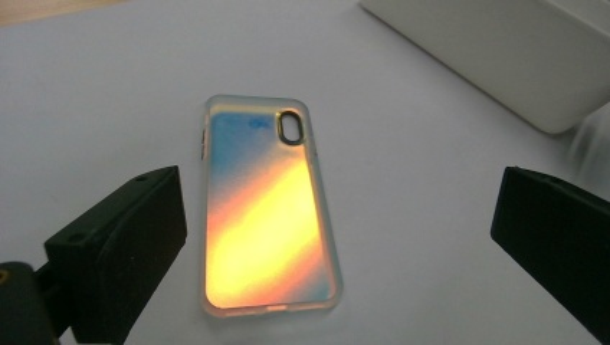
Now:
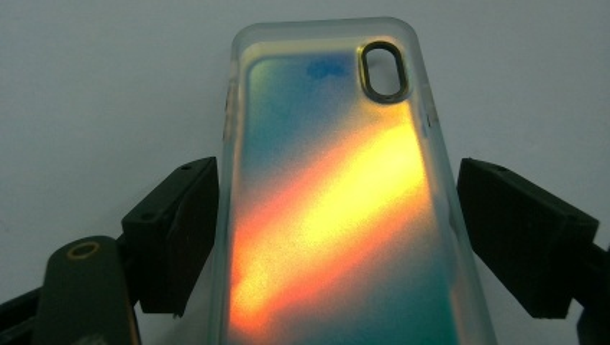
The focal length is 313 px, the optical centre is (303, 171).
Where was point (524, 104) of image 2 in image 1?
[365, 149]
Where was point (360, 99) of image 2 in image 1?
[277, 141]
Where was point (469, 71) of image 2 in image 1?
[338, 129]
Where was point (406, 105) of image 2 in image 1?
[302, 147]
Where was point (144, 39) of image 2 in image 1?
[143, 96]
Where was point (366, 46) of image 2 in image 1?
[281, 113]
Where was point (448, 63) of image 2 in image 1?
[327, 125]
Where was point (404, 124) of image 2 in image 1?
[301, 156]
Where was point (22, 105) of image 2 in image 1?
[62, 132]
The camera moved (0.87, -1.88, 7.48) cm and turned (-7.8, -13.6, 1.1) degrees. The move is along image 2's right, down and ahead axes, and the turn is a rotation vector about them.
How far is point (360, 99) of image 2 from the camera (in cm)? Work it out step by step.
Match in image 1: (277, 141)
Lens distortion: small
Corrected for the turn = (277, 141) rotated by (7.8, 13.6, -1.1) degrees = (351, 96)
Shift in x = 351 − 360 = -9 px, too small to triangulate
Depth by eye ≈ 9.4 cm
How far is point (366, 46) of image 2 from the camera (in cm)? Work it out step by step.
Match in image 1: (281, 113)
Lens distortion: small
Corrected for the turn = (281, 113) rotated by (7.8, 13.6, -1.1) degrees = (355, 66)
Shift in y = 66 − 46 = 20 px
Pixels from centre = 66 − 171 = -105 px
Depth = (focal length × move down − pixels from centre × move ahead) / shift = (313 × (-1.88) − (-105) × 7.48) / 20 = (-588.44 − (-785.4)) / 20 = 196.96 / 20 = 9.8 cm
